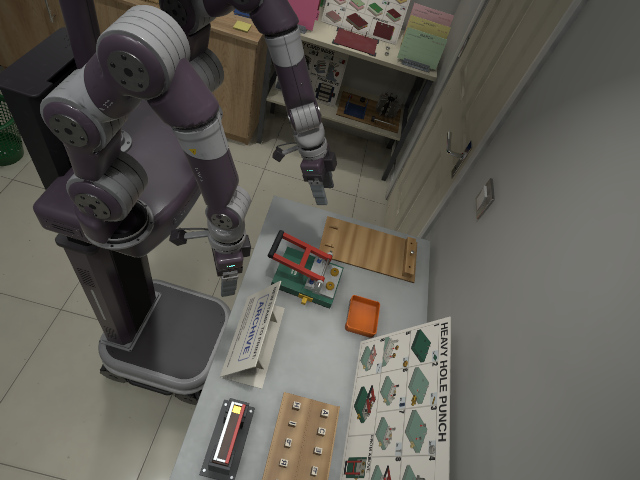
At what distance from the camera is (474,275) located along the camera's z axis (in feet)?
3.675

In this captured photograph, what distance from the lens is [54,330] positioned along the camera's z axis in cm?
184.3

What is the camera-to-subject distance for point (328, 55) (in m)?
2.477

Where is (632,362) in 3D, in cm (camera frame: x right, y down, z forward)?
(41.4, 16.2, 56.3)

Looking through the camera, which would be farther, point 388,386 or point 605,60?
point 388,386

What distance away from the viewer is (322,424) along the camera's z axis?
106.6 centimetres

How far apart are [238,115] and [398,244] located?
1.537 meters

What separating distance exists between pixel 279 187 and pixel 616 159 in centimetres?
204.5

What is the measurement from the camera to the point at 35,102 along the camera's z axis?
761mm

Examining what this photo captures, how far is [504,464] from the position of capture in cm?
76.9

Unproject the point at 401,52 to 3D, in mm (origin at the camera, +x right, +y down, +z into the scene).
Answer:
(417, -959, 2174)

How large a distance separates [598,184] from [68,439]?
1.897m

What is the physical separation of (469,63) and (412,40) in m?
0.483

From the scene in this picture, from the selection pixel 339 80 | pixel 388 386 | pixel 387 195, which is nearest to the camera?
pixel 388 386

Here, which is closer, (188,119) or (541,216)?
(188,119)

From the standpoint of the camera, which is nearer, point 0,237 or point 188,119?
point 188,119

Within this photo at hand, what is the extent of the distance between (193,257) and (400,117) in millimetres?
1520

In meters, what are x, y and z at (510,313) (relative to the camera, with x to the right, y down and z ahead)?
(0.400, 0.154, 0.893)

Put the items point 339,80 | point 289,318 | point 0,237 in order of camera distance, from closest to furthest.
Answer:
point 289,318 < point 0,237 < point 339,80

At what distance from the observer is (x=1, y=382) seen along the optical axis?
1687 mm

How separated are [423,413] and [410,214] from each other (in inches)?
48.12

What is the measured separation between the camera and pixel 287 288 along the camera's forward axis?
4.117ft

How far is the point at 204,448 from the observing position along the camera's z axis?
99.0cm
